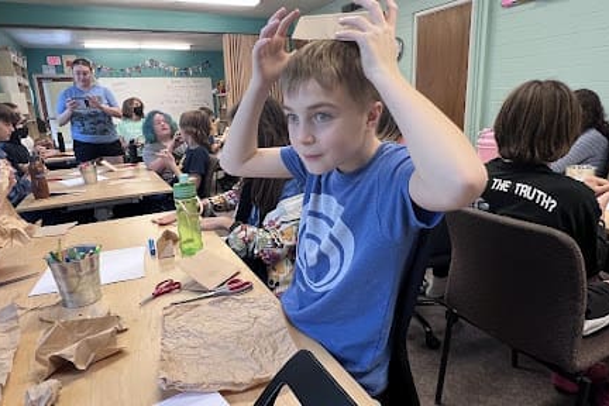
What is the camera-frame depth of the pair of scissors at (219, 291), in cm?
98.3
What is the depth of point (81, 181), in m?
2.828
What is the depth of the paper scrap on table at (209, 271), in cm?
107.4
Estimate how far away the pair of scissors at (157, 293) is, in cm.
101.4
